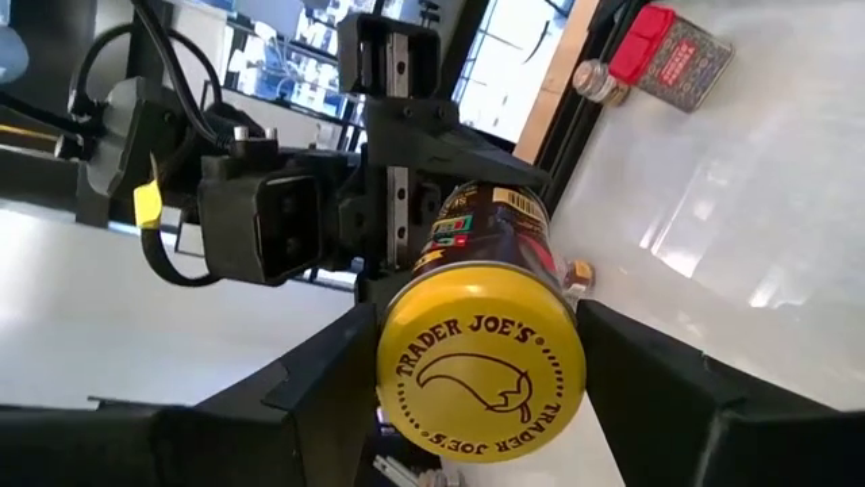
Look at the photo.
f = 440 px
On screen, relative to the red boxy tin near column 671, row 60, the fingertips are lower.
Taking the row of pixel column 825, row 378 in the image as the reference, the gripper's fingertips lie above it.
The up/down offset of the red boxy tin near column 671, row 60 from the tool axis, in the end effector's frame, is 2.9 inches up.
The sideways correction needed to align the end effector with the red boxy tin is 7.5 inches to the right.
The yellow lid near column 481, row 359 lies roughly 0.8 inches from the fingertips.
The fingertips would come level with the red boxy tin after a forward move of 12.5 inches.
